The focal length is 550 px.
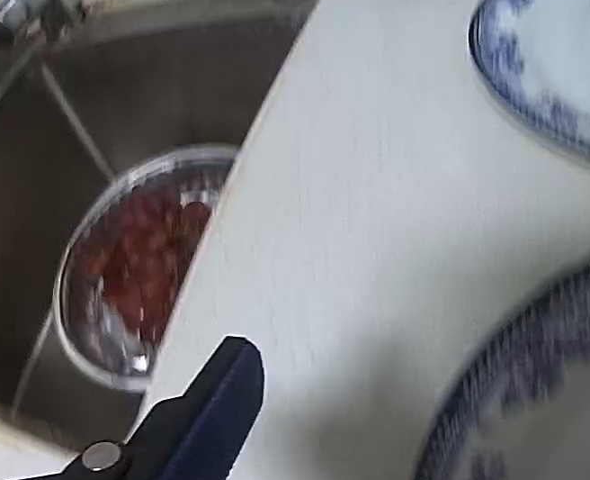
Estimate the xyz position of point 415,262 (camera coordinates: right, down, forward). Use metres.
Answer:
(0.046, 0.009, 0.209)

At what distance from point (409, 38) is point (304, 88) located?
0.228 ft

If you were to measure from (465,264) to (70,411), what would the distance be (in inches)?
15.88

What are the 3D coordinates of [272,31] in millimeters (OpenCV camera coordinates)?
(-23, -158, 409)

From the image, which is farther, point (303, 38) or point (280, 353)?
point (303, 38)

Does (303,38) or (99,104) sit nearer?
(303,38)

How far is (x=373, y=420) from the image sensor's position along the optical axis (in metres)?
0.178

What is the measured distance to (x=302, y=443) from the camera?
181 mm

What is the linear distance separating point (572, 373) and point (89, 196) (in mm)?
555

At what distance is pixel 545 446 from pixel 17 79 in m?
0.547

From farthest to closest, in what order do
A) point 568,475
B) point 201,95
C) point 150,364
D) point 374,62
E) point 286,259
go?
point 201,95, point 150,364, point 374,62, point 286,259, point 568,475

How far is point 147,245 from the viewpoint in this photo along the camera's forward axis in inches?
17.70

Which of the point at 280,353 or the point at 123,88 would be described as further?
the point at 123,88

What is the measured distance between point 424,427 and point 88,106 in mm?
497

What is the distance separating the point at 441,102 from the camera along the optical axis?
0.260 meters

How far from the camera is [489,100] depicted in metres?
0.251

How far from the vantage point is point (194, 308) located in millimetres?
231

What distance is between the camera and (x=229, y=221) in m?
0.254

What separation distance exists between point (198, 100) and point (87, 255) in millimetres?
178

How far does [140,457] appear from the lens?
0.083 m

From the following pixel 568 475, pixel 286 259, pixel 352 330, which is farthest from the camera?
pixel 286 259

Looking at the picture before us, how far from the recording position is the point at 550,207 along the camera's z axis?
20.3 cm

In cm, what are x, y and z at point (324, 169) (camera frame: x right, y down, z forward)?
(1.3, -3.2, 25.5)
